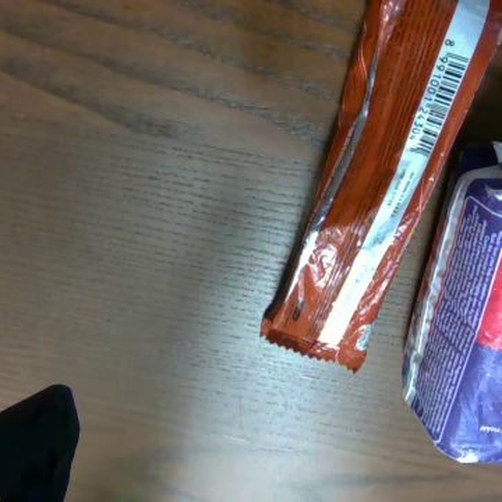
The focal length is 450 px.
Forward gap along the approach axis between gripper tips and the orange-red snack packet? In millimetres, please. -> Approx. 79 millimeters.
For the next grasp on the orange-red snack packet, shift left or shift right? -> Right.
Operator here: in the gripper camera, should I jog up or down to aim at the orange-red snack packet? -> Up.
